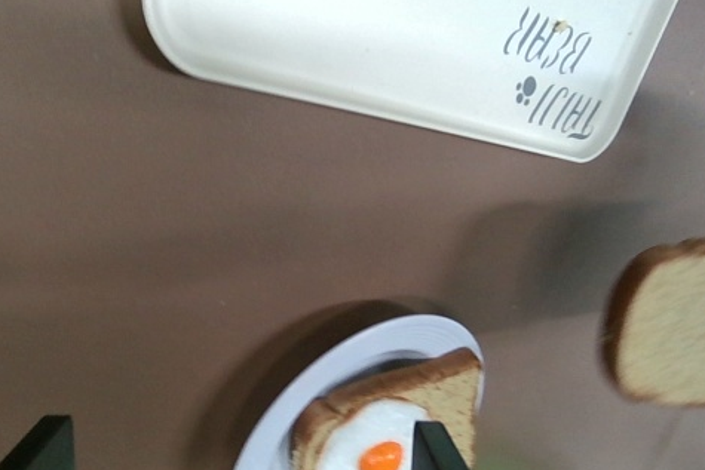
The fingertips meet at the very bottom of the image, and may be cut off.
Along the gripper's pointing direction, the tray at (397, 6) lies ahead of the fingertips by 157 mm.
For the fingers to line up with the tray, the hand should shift 72 mm right.
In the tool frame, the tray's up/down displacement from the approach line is 171 mm up.
